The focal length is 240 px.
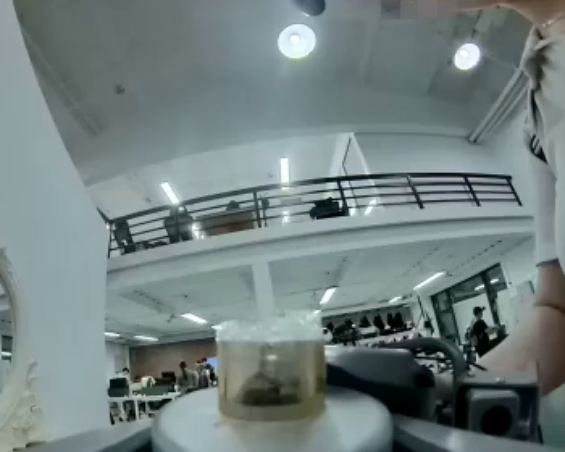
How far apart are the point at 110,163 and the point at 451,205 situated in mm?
6044

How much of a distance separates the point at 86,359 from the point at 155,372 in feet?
19.163

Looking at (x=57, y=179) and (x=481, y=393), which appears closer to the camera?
(x=481, y=393)

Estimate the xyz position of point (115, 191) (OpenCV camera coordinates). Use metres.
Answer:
(-3.553, -0.916, 4.726)

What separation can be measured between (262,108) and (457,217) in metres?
3.621

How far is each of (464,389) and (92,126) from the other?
544.4 cm

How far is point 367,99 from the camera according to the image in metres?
4.385

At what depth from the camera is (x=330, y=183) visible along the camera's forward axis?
4.091 m

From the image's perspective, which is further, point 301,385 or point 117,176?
point 117,176

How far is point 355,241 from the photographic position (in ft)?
11.016

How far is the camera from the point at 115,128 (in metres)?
3.899

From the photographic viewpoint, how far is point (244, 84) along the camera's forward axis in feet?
12.946

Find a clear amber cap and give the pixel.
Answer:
[268, 372]

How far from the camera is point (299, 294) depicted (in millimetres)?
4623

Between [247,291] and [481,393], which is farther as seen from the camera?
[247,291]

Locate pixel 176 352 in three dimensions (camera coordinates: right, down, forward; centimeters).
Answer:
(-280.2, 322.9, 541.0)

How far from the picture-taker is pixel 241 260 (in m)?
3.157

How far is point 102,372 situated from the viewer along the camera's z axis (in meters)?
0.927
